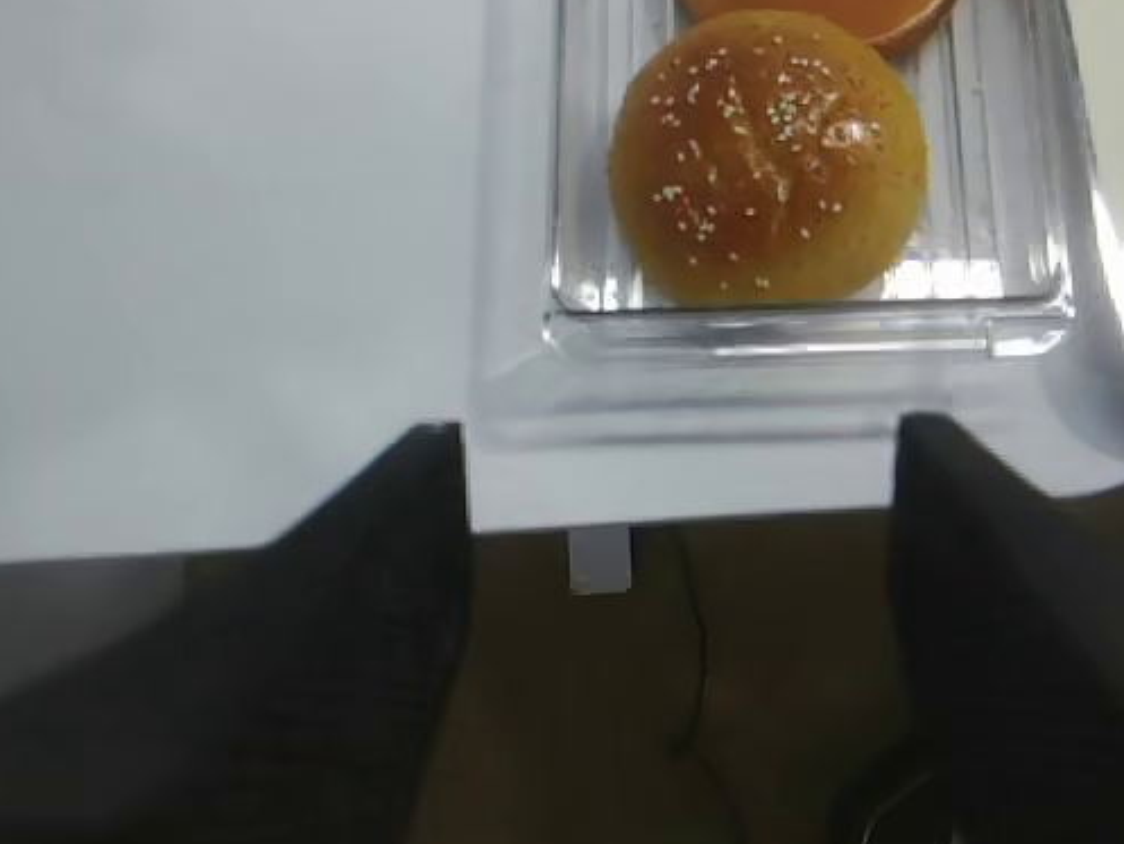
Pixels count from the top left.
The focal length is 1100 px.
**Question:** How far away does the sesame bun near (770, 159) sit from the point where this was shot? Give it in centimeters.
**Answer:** ~30.2 cm.

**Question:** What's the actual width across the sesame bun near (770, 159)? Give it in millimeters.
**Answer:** ~89 mm.

